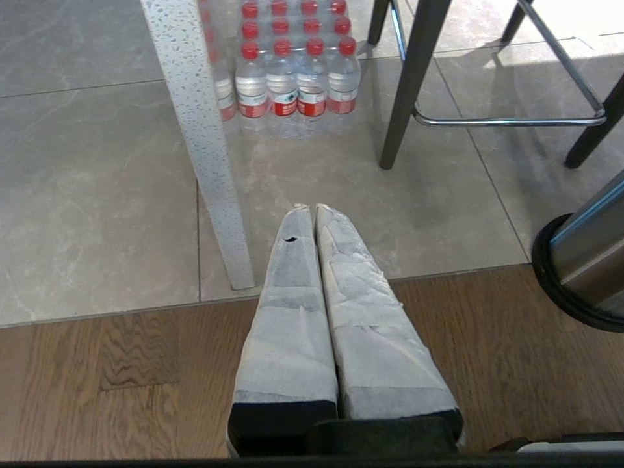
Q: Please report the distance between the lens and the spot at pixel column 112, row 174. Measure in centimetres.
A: 87.8 centimetres
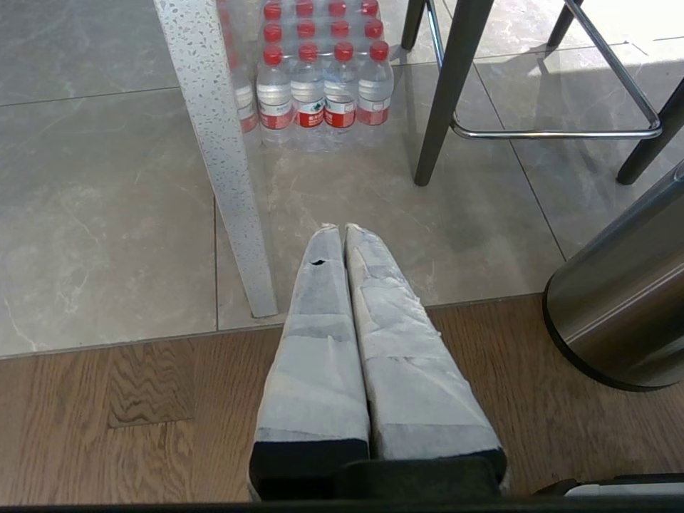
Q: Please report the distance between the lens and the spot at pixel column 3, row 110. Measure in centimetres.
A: 97.9 centimetres
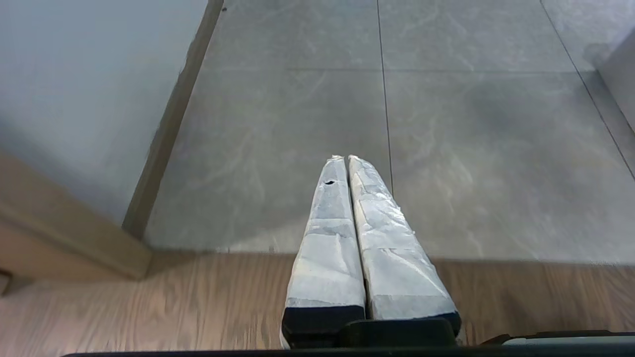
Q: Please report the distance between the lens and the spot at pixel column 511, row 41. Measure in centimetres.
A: 108.6 centimetres
